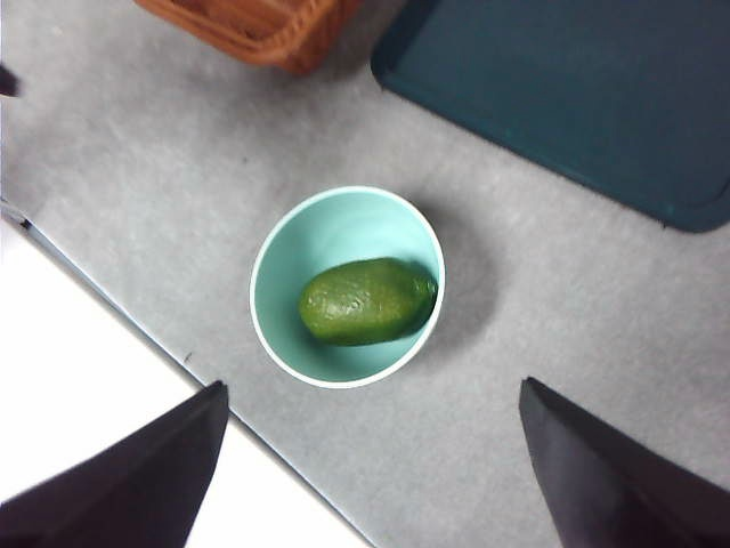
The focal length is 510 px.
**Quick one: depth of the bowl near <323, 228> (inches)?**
13.3 inches.

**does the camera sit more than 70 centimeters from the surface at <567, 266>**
No.

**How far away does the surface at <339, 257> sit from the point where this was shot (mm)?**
353 millimeters.

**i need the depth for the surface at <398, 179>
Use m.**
0.365 meters.

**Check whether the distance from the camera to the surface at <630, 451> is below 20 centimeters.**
Yes.

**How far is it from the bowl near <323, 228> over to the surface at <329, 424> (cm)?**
12.7 centimeters.

